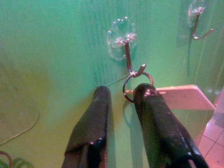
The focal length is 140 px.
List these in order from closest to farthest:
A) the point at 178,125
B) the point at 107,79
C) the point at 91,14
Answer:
the point at 178,125 → the point at 91,14 → the point at 107,79

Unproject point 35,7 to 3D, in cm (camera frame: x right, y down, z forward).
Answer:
(-3.7, -3.6, 6.7)

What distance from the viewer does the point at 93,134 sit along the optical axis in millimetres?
61

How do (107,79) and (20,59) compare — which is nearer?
(20,59)

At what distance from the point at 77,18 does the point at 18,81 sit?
0.047m

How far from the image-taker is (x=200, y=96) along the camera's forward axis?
90 mm

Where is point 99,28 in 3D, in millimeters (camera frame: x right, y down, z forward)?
(-9, -35, 90)

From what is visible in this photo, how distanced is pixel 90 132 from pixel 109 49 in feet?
0.197

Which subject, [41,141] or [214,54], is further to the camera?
[214,54]

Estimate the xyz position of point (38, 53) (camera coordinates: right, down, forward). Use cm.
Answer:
(-4.0, -1.6, 7.5)

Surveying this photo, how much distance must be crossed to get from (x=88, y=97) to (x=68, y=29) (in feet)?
0.155

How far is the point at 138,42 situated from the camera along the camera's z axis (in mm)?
112

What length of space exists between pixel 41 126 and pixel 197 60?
0.663ft

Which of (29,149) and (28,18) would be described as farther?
(29,149)

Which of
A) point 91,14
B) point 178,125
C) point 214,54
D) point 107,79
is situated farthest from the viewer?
point 214,54

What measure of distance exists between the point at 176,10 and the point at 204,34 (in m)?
0.076

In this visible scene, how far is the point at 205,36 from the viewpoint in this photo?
0.179 metres

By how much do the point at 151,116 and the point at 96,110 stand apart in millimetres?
28

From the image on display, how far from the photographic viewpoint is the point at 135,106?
3.97 inches

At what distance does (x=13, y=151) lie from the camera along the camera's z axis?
0.086 m

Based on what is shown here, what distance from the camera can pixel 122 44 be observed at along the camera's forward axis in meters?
0.103

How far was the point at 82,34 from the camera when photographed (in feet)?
0.280

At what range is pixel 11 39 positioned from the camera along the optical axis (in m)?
0.067
